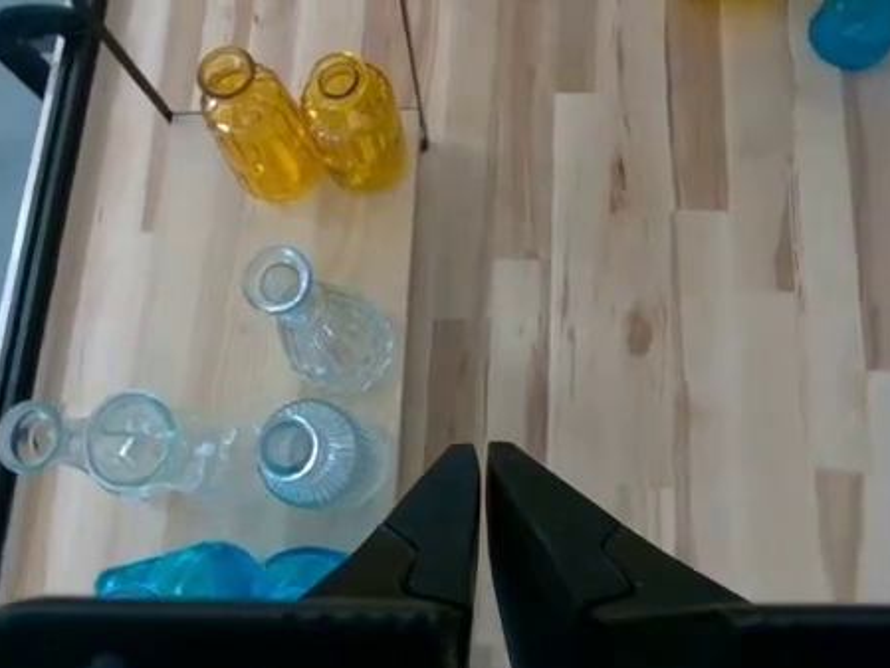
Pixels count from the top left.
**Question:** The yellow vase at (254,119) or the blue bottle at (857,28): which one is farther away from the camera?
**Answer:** The blue bottle

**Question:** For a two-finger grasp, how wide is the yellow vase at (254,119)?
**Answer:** 5.5 cm

